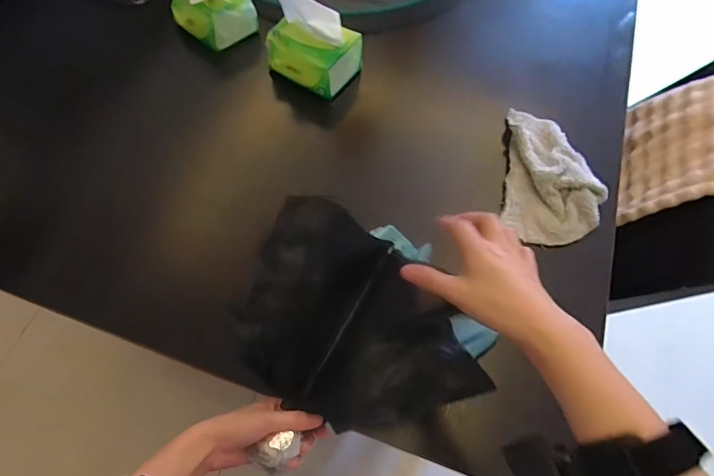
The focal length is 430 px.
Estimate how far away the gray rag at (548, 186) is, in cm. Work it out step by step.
Opposite edges: (549, 119), (549, 247)
Actual size ≈ 18.1 cm
Apparent size = 247 - 119 = 128 px
Distance = focal length * actual size / apparent size = 430 * 18.1 / 128 = 60.8 cm
